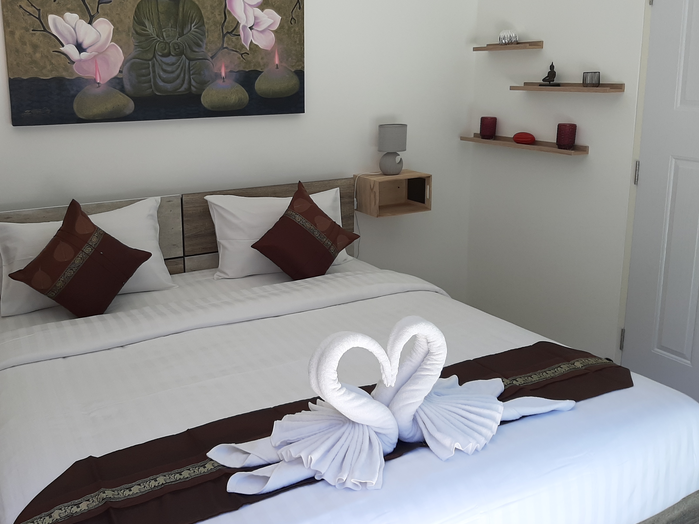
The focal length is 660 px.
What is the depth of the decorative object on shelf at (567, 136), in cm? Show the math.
Endpoints: (566, 123), (566, 149)
Physical size ≈ 13.0 cm
Apparent size = 149 − 123 = 26 px
Distance = focal length × physical size ÷ apparent size = 660 × 13.0 ÷ 26 = 330.0 cm
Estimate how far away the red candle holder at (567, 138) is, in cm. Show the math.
Endpoints: (566, 123), (566, 149)
Physical size ≈ 13.0 cm
Apparent size = 149 − 123 = 26 px
Distance = focal length × physical size ÷ apparent size = 660 × 13.0 ÷ 26 = 330.0 cm
